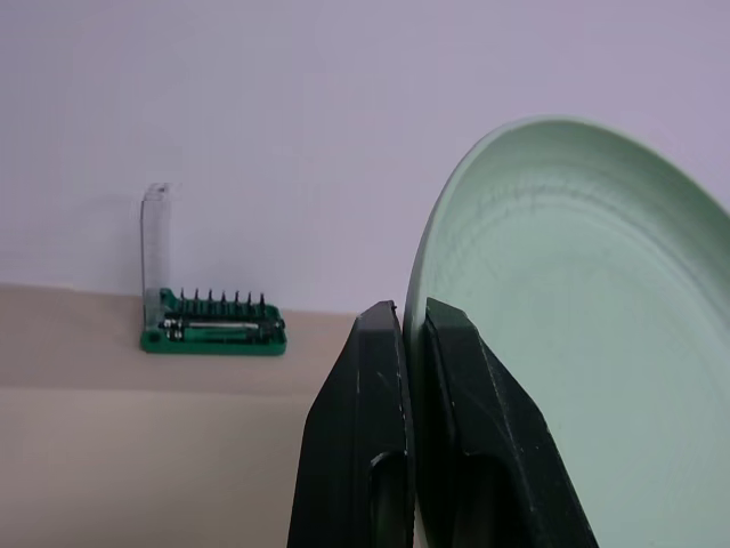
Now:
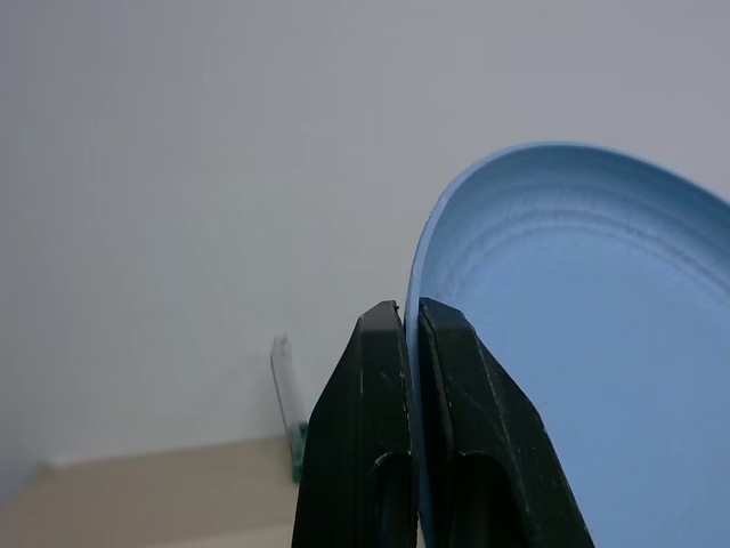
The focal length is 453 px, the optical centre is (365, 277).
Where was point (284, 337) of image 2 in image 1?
[164, 186]
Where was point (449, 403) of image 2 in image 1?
on the gripper
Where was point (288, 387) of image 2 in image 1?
[156, 244]
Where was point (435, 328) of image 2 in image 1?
on the gripper
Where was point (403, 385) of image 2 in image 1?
on the gripper
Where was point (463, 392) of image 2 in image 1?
on the gripper
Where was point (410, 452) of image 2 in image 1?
on the gripper
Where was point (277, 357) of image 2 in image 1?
[151, 206]
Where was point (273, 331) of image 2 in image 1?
[151, 175]
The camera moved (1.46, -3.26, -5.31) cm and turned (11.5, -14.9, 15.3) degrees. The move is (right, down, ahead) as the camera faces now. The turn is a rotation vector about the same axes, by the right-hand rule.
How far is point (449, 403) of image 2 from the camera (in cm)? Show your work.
Same point in image 1: it moves with the camera, so can't triangulate
Depth by eye ≈ 6.6 cm
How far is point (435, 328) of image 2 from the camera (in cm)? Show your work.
Same point in image 1: it moves with the camera, so can't triangulate
Depth by eye ≈ 8.0 cm
